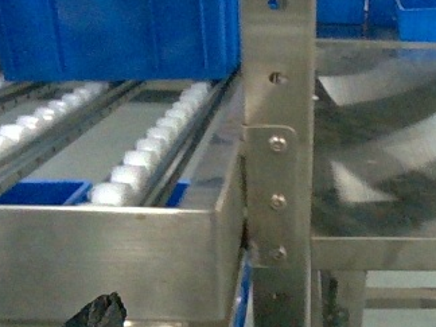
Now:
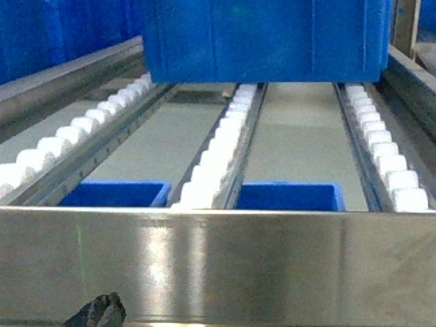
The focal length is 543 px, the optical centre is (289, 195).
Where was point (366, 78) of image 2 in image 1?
[212, 76]
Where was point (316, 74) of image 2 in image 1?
[161, 72]
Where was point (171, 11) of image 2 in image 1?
[14, 10]
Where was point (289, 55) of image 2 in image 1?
[134, 54]
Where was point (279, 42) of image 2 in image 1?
[122, 40]
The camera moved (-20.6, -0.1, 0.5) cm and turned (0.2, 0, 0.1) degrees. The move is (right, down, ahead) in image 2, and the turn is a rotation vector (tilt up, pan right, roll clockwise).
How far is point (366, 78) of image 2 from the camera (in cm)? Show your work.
Same point in image 1: (212, 76)
Lens distortion: small
With the camera's turn undone = (212, 76) rotated by (-0.2, 0, -0.1) degrees = (212, 78)
Shift in x = 212 − 366 = -154 px
Pixels from centre = 212 − 289 = -77 px
Depth = (focal length × move right − pixels from centre × move ahead) / shift = (543 × (-20.6) − (-77) × 0.5) / (-154) = (-11185.8 − (-38.5)) / (-154) = -11147.3 / (-154) = 72.4 cm
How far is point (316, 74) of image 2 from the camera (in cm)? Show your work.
Same point in image 1: (161, 72)
Lens distortion: small
With the camera's turn undone = (161, 72) rotated by (-0.2, 0, -0.1) degrees = (161, 74)
Shift in x = 161 − 316 = -155 px
Pixels from centre = 161 − 289 = -128 px
Depth = (focal length × move right − pixels from centre × move ahead) / shift = (543 × (-20.6) − (-128) × 0.5) / (-155) = (-11185.8 − (-64)) / (-155) = -11121.8 / (-155) = 71.8 cm
